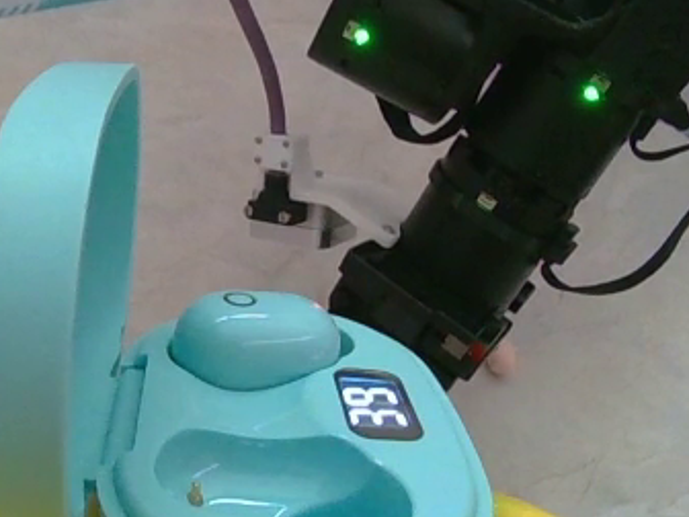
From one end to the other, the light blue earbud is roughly 2.1 cm.
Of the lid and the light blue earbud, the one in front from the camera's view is the lid.
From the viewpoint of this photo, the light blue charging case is 8.2 cm away.
